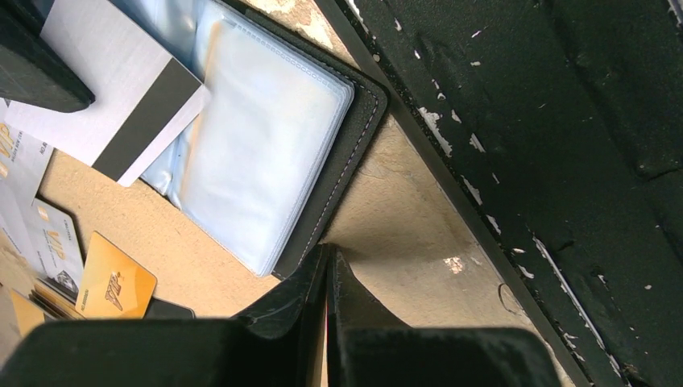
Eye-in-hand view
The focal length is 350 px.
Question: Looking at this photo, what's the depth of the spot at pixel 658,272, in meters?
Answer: Around 0.100 meters.

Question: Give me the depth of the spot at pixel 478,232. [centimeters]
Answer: Around 12.0 centimeters.

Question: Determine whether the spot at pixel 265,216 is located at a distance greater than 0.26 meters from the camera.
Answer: No.

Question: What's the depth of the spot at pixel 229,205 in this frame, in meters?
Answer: Around 0.149 meters.

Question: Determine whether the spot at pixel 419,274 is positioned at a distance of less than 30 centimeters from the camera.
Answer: Yes.

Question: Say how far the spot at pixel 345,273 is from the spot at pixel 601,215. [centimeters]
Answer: Around 7.7 centimeters.

